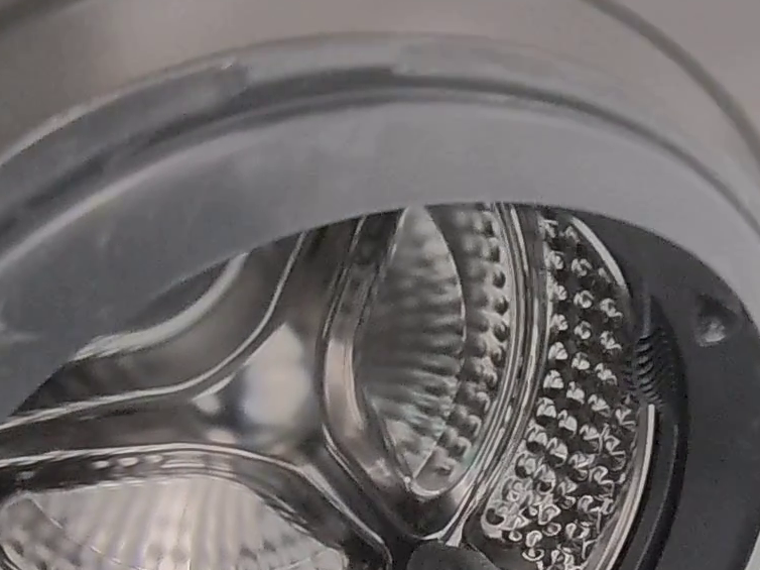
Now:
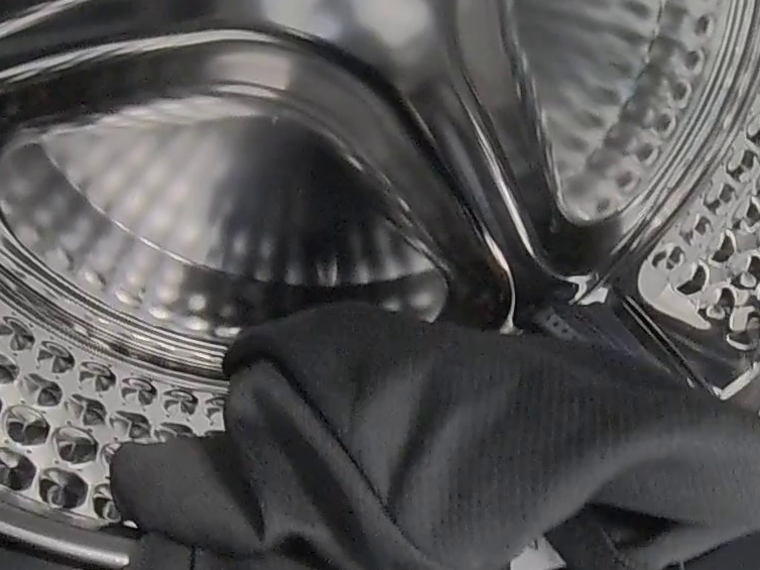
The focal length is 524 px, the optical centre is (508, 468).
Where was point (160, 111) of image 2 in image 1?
[128, 479]
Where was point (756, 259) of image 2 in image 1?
[550, 507]
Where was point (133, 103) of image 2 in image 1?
[107, 475]
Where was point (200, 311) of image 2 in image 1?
out of view
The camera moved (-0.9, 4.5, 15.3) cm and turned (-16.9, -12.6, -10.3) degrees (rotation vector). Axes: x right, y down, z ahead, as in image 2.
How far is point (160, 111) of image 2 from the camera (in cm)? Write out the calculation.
In image 1: (128, 479)
Lens distortion: too large to triangulate
Depth by eye ≈ 20.0 cm
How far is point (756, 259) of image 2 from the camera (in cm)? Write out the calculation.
In image 1: (550, 507)
Lens distortion: too large to triangulate
Depth by eye ≈ 29.3 cm
